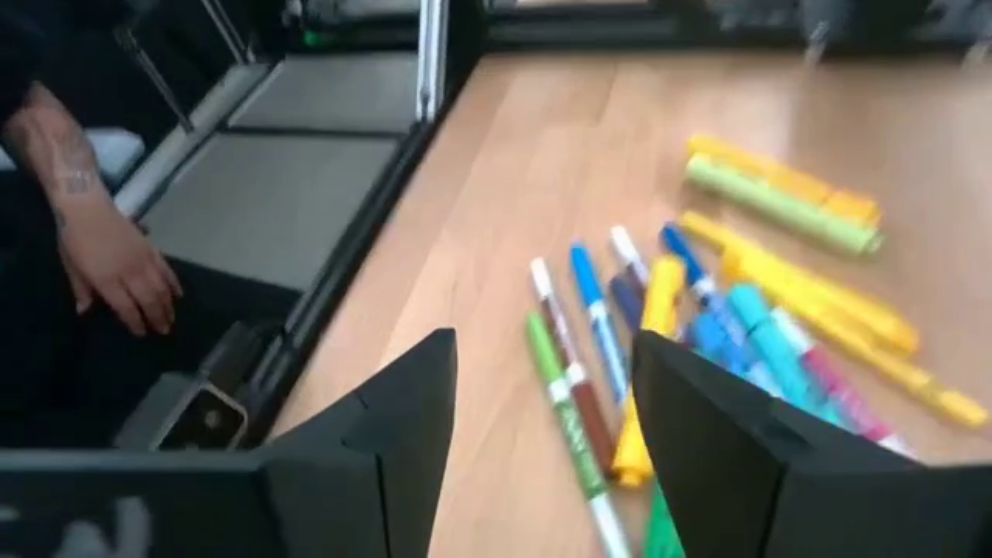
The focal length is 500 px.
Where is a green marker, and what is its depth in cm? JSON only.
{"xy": [853, 237], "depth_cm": 28.4}
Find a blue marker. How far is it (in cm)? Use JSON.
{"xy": [614, 361], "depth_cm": 26.6}
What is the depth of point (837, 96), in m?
0.400
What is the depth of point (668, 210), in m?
0.351
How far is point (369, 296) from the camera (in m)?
0.345
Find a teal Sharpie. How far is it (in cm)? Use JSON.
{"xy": [769, 340], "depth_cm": 24.5}
